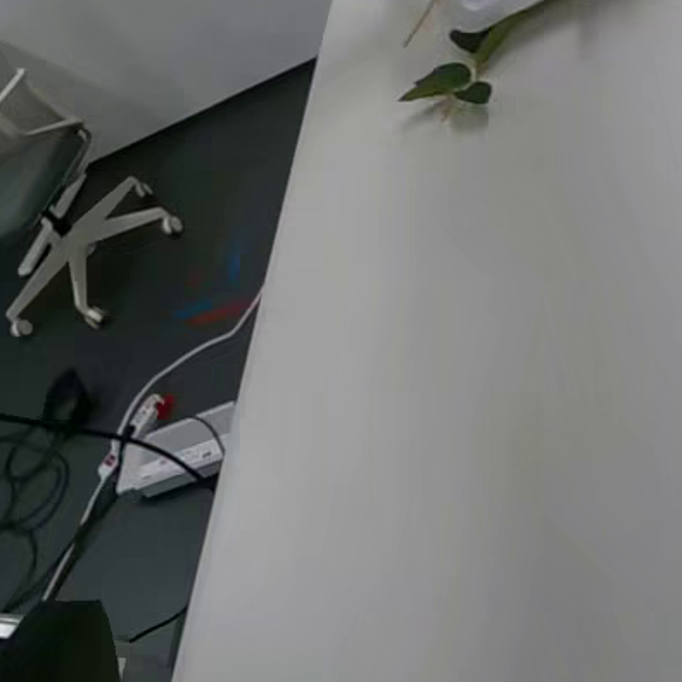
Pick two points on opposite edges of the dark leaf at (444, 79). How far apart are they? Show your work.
Real span ≈ 4.8 cm
Edge pixels: (414, 87), (471, 73)
Span in the image = sqrt((471 - 414)^2 + (87 - 73)^2) = 59 px
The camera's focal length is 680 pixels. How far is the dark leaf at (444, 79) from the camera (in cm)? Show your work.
Distance = focal length * real span / span in the image = 680 * 4.8 / 59 = 55.3 cm
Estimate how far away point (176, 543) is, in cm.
141.3
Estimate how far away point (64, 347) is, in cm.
216.7
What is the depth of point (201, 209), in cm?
230.9
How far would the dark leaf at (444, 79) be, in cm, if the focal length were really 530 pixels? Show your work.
Distance = focal length * real span / span in the image = 530 * 4.8 / 59 = 43.1 cm
